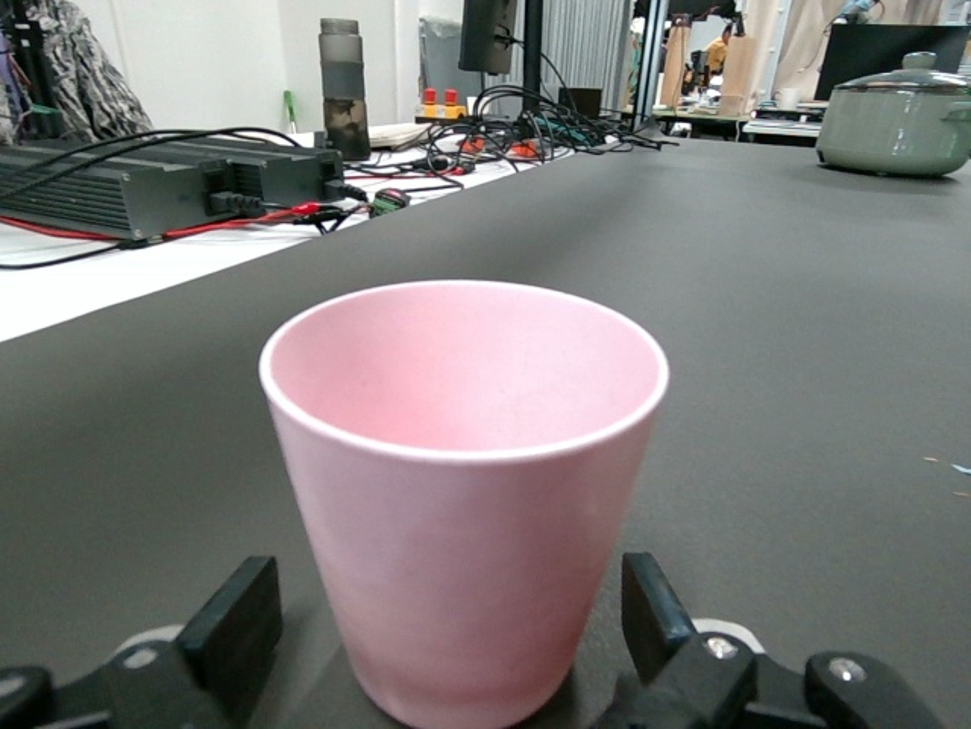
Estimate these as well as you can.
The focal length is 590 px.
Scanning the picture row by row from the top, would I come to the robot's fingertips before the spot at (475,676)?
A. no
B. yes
B
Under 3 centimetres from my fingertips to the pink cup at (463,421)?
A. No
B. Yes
A
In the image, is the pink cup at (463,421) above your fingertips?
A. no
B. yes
B
